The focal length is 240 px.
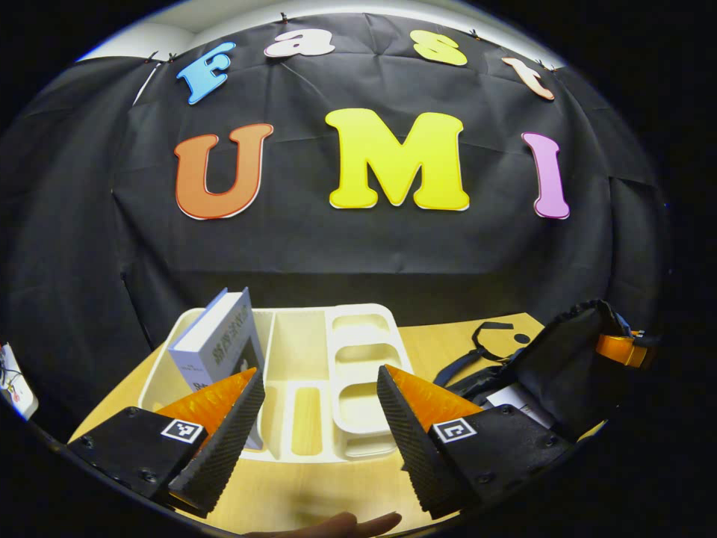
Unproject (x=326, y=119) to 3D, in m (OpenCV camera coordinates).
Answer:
(-0.061, -0.423, 0.474)

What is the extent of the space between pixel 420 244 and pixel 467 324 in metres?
0.302

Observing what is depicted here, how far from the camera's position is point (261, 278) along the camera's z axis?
21.61 inches

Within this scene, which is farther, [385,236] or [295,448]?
[385,236]

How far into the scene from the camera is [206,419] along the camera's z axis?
0.064m

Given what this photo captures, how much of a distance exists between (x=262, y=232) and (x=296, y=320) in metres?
0.301

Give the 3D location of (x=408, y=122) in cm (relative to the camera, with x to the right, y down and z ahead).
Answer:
(14.1, -41.2, 47.6)

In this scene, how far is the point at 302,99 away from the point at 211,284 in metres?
0.626

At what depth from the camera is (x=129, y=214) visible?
435 mm

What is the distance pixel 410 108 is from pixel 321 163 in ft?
0.967

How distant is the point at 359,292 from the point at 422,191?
316mm

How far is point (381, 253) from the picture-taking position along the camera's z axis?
555 millimetres

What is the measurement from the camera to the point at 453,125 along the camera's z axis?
47.2 centimetres

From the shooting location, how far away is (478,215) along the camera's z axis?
21.10 inches

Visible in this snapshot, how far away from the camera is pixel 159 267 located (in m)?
0.515

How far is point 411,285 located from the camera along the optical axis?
576 millimetres

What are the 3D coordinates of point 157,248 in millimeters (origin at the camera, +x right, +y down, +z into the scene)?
(-567, -71, 491)

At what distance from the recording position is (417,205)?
53.5 cm

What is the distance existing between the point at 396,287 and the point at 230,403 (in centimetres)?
51.6

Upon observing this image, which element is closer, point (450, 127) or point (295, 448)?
point (295, 448)
